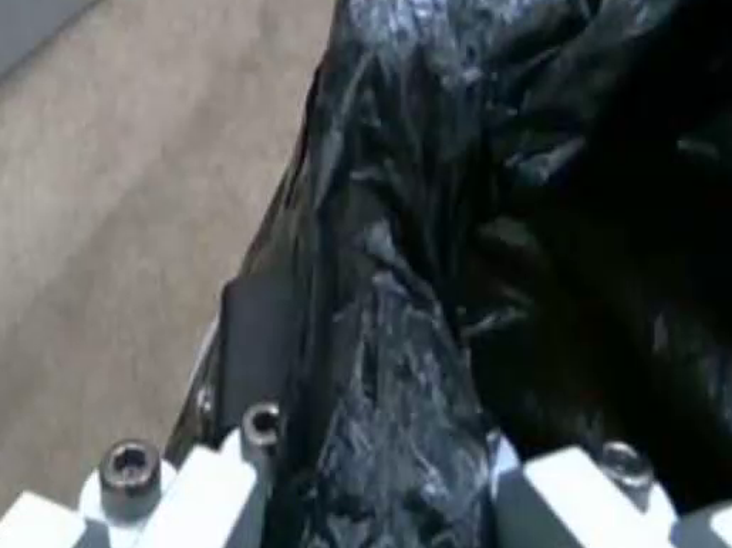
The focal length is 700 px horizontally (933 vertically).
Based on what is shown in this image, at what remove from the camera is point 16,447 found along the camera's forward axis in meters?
0.423

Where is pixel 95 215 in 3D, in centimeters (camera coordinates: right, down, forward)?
(-21.8, -3.6, 53.5)

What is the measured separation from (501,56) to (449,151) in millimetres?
18

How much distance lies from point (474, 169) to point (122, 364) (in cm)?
40.2

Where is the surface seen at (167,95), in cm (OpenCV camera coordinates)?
(-18.6, -12.5, 62.7)

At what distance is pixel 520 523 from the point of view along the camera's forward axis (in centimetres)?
9.1

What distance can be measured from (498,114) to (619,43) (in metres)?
0.023

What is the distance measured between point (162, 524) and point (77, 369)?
1.395 feet

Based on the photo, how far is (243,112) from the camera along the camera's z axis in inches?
25.58

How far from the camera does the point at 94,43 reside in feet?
2.058

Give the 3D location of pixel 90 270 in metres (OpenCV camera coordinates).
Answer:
(-0.212, -0.002, 0.507)

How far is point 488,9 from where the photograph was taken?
0.134 meters

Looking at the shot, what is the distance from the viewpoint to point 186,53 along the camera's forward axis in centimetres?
66.4

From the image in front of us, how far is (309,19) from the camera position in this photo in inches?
29.79

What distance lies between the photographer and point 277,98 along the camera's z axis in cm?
67.4

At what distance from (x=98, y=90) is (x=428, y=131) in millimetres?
551

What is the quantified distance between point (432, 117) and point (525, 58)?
0.023 metres

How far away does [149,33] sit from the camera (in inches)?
26.00
